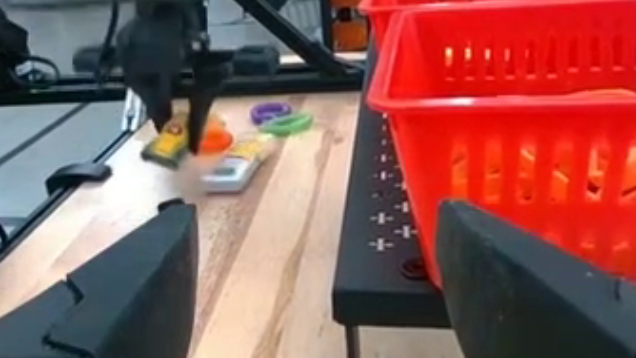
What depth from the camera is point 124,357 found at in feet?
0.223

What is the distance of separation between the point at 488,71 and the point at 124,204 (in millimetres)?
401

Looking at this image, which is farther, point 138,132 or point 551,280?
point 138,132

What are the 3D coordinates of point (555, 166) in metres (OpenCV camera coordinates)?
(0.058, -0.003, 0.162)

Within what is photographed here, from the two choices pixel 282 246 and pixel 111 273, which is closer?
pixel 111 273

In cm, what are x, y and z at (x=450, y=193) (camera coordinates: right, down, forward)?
(3.4, 0.3, 17.0)

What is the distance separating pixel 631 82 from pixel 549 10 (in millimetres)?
41

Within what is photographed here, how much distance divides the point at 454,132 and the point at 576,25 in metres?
0.105

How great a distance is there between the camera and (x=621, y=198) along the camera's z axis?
0.540 feet

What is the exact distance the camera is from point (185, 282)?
9.3 cm

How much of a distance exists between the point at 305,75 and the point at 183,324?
2.354 ft

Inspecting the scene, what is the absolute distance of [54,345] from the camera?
0.060 meters

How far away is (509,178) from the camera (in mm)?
164

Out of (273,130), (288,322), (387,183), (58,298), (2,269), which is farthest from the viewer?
(273,130)

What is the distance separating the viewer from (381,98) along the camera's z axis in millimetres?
161

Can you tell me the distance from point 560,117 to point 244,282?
1.036 ft

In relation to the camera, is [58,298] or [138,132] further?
[138,132]

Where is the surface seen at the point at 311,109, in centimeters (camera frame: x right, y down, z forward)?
(-1.0, -8.4, 74.5)

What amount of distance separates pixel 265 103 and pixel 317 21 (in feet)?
8.410

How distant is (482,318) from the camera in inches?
3.70

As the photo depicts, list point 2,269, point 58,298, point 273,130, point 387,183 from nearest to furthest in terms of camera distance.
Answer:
point 58,298
point 387,183
point 2,269
point 273,130

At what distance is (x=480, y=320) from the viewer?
0.311 ft

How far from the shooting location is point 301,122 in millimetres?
695
